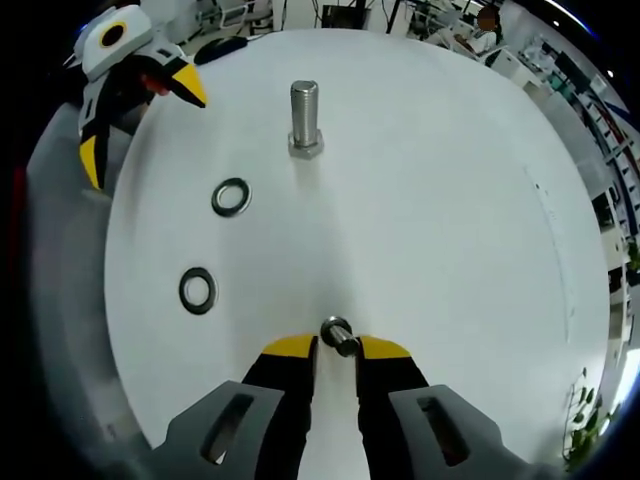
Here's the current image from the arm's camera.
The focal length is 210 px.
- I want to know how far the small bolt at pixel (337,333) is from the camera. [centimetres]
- 12.8cm
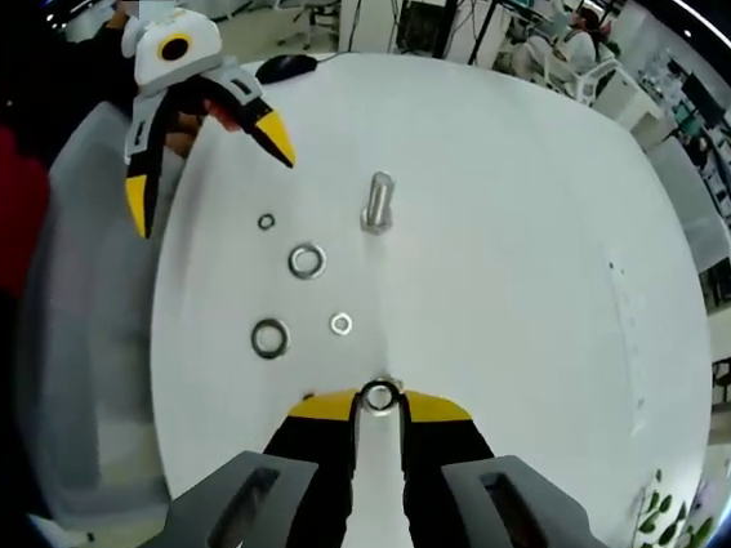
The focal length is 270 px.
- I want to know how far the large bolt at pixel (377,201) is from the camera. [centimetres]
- 22.7cm
